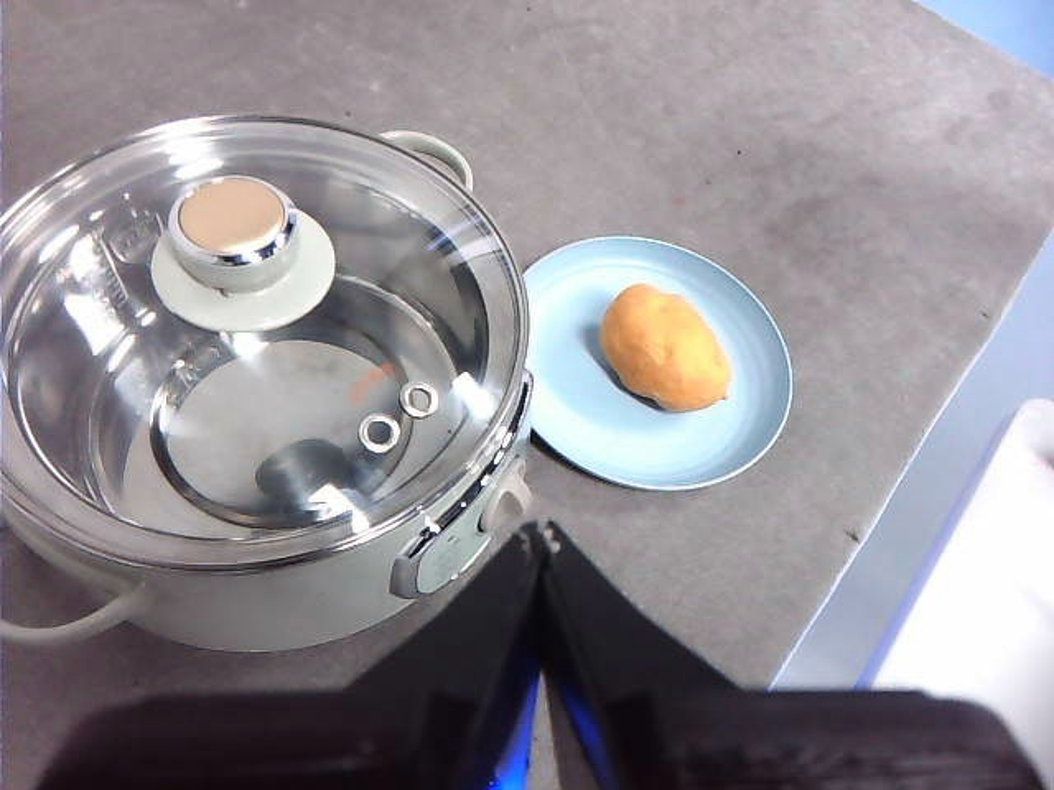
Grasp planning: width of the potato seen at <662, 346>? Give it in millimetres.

66 mm

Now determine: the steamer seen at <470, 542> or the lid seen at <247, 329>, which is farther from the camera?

the steamer

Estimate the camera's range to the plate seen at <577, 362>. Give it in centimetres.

50.8 cm

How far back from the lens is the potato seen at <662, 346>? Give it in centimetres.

46.5 cm

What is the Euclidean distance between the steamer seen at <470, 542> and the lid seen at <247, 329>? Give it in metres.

0.141 m

